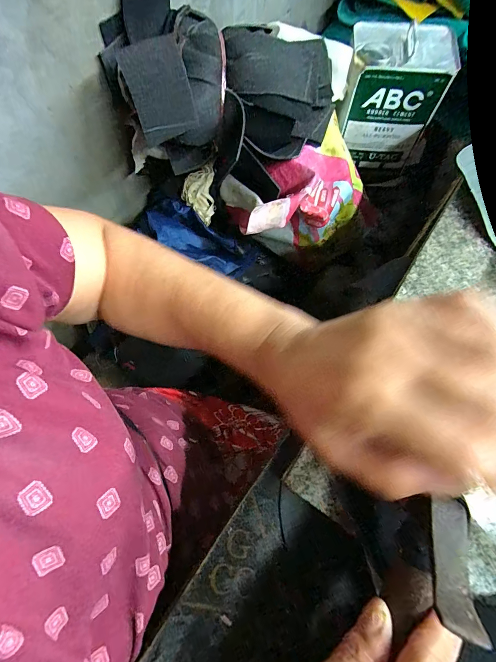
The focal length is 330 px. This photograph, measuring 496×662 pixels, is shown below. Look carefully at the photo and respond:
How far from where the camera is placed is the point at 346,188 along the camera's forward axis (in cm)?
47.5

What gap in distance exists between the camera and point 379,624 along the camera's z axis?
0.176m

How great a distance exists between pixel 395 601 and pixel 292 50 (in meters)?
0.574

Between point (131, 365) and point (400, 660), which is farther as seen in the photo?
point (131, 365)

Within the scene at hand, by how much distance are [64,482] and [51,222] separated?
0.146 meters

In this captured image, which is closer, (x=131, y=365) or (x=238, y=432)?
(x=238, y=432)

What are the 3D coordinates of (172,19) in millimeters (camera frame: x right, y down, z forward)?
(-101, -416, 437)

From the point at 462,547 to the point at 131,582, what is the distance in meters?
0.205

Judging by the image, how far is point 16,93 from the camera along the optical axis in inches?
14.73

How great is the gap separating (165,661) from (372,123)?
722 mm

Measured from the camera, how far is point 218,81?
40.7cm

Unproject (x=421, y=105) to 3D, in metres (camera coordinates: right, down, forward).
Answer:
(0.278, -0.361, 0.525)

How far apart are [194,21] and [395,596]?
62.1 cm

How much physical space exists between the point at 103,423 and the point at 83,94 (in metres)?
0.461

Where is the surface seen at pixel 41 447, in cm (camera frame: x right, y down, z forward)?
(-9.8, 5.5, 15.6)

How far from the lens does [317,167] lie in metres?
0.480

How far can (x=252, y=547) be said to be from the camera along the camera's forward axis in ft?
0.816

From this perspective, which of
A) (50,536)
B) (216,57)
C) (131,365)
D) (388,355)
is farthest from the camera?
(131,365)

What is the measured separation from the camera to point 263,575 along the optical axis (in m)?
0.242

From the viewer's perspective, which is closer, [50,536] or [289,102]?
[50,536]

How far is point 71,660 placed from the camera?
0.177 m

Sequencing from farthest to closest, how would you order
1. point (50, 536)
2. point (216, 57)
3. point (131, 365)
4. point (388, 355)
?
point (131, 365), point (216, 57), point (50, 536), point (388, 355)

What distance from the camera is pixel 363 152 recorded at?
613 mm
